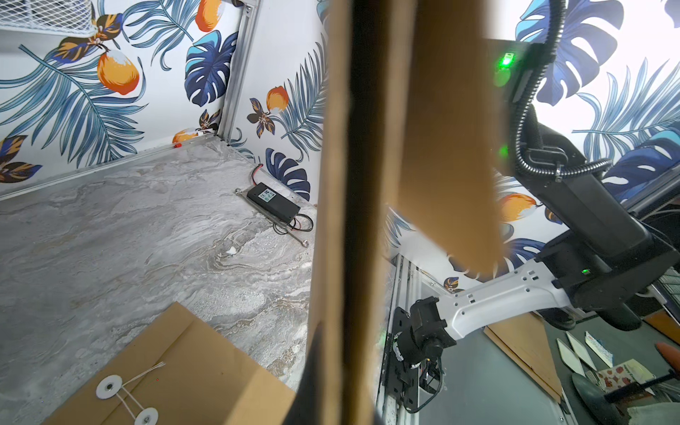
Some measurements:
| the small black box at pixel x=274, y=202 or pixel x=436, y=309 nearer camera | Pixel x=436, y=309. |
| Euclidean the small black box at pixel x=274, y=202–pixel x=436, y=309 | 467 mm. |
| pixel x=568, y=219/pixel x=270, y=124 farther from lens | Pixel x=270, y=124. |
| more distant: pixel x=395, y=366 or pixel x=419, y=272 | Pixel x=419, y=272. |
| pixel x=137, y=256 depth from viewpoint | 428 mm. |
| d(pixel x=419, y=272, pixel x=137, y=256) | 751 mm. |
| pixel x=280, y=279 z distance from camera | 536 mm. |
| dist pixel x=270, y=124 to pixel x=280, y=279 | 489 mm. |
